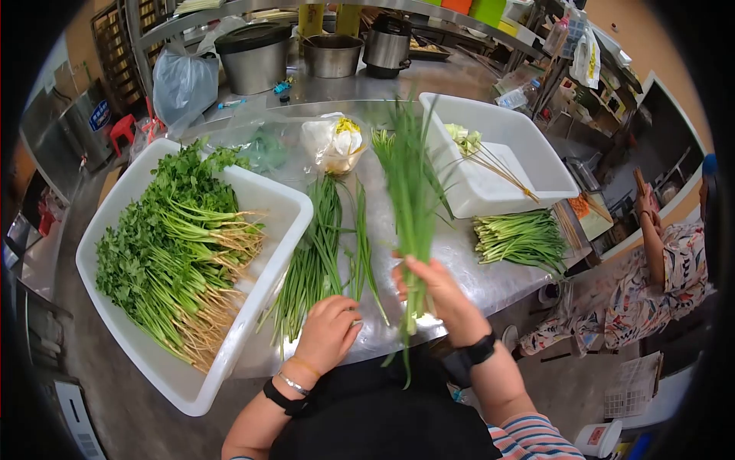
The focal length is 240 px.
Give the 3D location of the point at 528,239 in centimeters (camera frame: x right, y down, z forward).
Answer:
(44.2, 2.5, 52.2)

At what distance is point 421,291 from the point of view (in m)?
0.342

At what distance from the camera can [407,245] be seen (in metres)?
0.354

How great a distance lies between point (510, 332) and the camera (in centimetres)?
105.7

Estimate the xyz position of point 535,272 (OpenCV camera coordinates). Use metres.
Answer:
(0.481, 0.119, 0.523)

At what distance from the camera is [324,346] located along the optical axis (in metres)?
0.313

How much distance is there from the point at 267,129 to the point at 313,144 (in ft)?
0.484

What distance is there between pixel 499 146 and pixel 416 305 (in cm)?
75.8

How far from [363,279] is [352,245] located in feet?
0.249

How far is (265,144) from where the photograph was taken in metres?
0.527

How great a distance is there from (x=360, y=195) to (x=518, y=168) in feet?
2.019

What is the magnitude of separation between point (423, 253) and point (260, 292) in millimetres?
240

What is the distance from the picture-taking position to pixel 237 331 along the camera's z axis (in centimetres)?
24.3

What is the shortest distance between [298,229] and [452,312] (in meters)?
0.253

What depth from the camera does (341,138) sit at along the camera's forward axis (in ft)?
1.785

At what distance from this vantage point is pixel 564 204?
683 millimetres

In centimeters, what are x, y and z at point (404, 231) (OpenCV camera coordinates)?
(6.2, 0.2, 35.4)

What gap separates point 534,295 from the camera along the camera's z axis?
122.8cm
